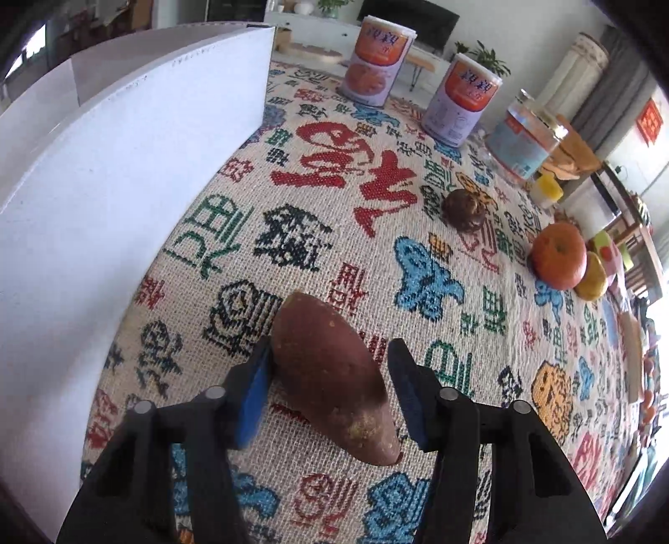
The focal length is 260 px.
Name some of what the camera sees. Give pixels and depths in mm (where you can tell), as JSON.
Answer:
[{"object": "sweet potato", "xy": [330, 377], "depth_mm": 95}, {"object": "white box", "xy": [126, 176], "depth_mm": 79}, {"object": "clear jar", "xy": [523, 138]}, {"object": "small dark fruit", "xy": [464, 209], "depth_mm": 187}]

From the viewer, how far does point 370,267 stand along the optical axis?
160 millimetres

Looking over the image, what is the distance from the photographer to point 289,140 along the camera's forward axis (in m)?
0.20

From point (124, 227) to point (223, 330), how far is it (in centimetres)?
7.2

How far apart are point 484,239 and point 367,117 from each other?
0.18 meters

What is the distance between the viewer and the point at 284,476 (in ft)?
0.31

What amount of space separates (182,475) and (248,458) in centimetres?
3.7

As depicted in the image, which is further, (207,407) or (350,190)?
(350,190)

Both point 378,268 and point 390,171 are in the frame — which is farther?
point 390,171

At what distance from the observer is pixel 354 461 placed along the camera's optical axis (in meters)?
0.11

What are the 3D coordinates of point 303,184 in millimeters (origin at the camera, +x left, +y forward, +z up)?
(20, 179, 67)

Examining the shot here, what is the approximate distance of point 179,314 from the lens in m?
0.12

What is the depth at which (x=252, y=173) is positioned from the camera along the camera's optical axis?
6.84 inches

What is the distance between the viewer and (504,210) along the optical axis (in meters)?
0.24

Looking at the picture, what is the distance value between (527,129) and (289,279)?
13.42 inches

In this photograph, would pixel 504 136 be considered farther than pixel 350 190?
Yes

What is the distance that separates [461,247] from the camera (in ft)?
0.63

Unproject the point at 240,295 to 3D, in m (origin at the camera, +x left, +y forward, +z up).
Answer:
(0.049, 0.132, -0.010)
